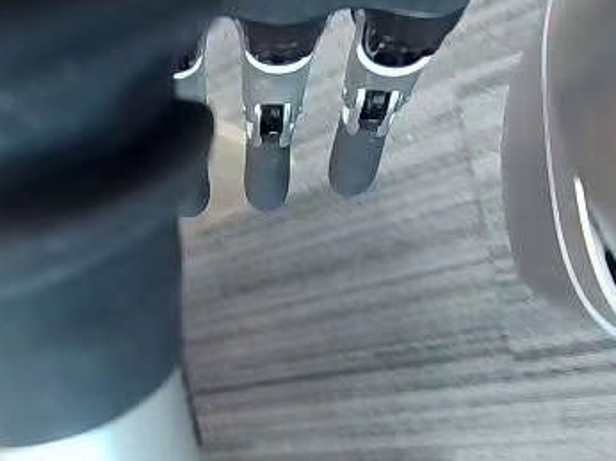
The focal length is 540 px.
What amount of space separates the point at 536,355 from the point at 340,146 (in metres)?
0.514

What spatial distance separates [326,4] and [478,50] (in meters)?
0.623

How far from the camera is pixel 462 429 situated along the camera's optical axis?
0.616 m

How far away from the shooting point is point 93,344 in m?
0.043

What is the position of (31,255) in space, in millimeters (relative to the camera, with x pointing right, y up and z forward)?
(-21, -2, 39)

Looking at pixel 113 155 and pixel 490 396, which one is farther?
pixel 490 396

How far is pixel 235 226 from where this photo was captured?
2.456 ft

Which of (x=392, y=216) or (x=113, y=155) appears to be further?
(x=392, y=216)

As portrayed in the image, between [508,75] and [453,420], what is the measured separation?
0.368m

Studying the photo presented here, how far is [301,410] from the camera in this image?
68.8 cm

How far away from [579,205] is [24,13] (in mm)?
188

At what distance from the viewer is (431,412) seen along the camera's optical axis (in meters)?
0.629

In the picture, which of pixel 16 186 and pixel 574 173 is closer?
pixel 16 186

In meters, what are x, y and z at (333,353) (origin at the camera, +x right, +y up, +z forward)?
(0.032, -0.153, 0.679)

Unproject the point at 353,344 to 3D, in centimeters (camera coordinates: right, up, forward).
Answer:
(5.5, -14.0, 67.1)

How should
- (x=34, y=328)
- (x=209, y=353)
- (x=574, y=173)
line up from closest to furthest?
1. (x=34, y=328)
2. (x=574, y=173)
3. (x=209, y=353)

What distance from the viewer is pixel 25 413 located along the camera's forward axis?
1.66 inches

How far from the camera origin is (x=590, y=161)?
17.2 centimetres

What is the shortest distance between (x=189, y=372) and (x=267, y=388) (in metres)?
0.131

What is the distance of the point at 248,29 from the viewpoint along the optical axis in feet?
0.346

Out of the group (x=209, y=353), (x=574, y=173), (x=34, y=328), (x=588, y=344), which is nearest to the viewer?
(x=34, y=328)

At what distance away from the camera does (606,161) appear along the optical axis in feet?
0.540
